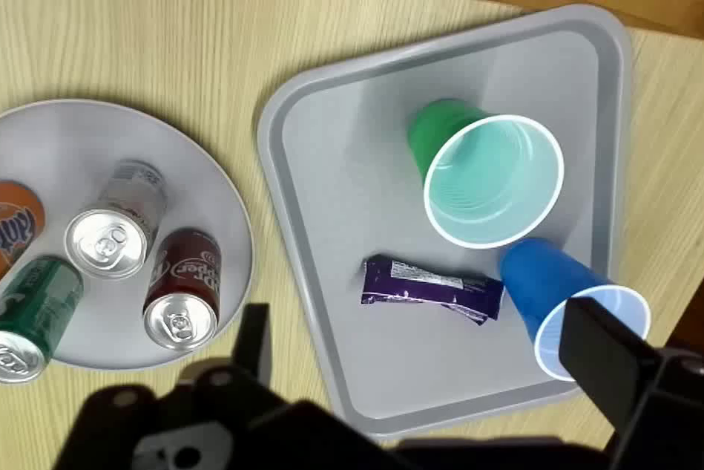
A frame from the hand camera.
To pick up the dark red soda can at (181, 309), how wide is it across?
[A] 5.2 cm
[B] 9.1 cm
[A] 5.2 cm
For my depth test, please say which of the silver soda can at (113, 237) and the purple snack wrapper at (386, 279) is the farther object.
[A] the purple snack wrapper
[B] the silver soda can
[A] the purple snack wrapper
